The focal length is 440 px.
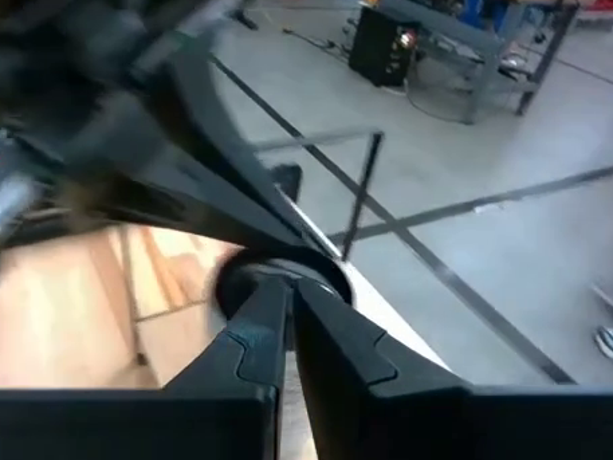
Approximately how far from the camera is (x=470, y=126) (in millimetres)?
2874

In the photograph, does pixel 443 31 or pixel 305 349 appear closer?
pixel 305 349

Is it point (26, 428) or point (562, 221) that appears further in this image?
point (562, 221)

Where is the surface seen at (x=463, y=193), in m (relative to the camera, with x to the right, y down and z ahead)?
(0.759, -0.178, 2.213)

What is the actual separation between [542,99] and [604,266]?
1.942 m

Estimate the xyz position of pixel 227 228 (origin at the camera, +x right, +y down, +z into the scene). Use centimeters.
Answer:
(-2.8, 0.0, 14.9)

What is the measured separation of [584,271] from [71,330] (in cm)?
206.7

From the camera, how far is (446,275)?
1736 millimetres

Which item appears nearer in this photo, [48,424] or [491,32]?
[48,424]

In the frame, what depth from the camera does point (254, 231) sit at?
5.79 inches

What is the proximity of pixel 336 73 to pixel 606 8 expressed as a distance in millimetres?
2951

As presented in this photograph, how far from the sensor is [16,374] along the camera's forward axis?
31.2 cm

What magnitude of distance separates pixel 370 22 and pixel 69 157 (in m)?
3.315

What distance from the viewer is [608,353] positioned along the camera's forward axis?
1.573 meters

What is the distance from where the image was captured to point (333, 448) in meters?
0.075

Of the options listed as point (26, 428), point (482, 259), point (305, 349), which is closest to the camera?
point (26, 428)

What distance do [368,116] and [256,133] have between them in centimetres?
80.0

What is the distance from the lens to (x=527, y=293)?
175.1cm

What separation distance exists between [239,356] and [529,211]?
2422 millimetres

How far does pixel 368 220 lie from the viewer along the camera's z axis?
75.69 inches

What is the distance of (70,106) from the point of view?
0.399ft

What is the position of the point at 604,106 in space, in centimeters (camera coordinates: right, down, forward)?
(224.5, -93.8, 352.8)

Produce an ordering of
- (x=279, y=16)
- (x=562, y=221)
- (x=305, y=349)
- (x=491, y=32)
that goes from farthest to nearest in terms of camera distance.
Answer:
(x=279, y=16)
(x=491, y=32)
(x=562, y=221)
(x=305, y=349)
